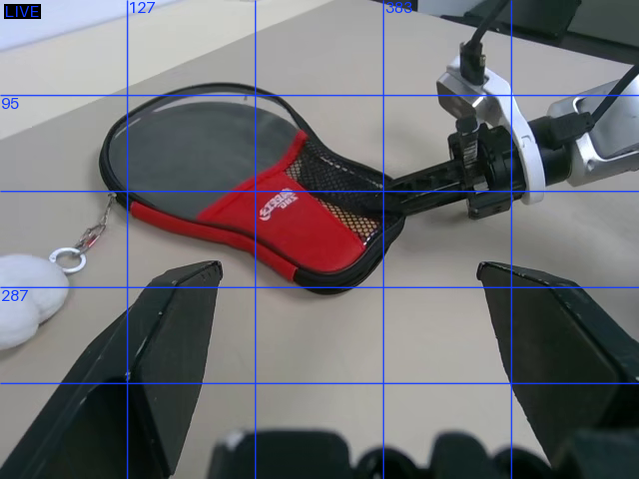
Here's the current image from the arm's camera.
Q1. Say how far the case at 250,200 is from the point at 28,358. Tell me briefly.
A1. Around 17.7 cm, point to point.

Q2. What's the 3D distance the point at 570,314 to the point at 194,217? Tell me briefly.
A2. Somewhere around 26.9 cm.

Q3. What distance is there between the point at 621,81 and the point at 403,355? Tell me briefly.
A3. Straight line: 22.6 cm.

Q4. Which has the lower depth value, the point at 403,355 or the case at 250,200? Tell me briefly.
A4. Should be the point at 403,355.

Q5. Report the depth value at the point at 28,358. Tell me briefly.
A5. 23.3 cm.

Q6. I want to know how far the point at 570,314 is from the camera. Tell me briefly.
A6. It's roughly 6.9 cm from the lens.

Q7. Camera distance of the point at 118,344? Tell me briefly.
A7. Somewhere near 6.2 cm.

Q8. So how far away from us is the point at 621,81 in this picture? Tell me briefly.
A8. About 25.1 cm.

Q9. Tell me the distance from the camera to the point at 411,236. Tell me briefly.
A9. Close to 31.9 cm.

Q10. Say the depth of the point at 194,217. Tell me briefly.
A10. Approximately 29.7 cm.

